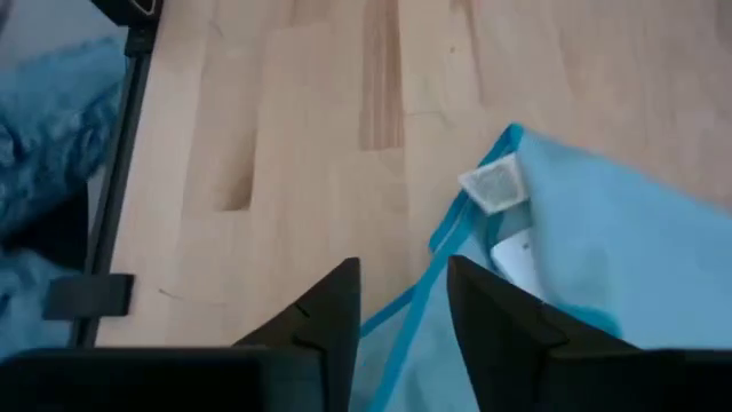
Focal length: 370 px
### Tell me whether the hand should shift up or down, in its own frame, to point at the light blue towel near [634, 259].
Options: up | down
down

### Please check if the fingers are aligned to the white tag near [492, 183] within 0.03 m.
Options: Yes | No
No

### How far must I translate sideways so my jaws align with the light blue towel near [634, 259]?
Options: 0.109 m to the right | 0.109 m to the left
0.109 m to the right

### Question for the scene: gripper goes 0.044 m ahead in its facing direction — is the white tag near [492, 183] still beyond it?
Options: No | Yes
Yes

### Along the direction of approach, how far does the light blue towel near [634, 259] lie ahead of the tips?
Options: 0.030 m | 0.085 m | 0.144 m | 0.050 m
0.050 m

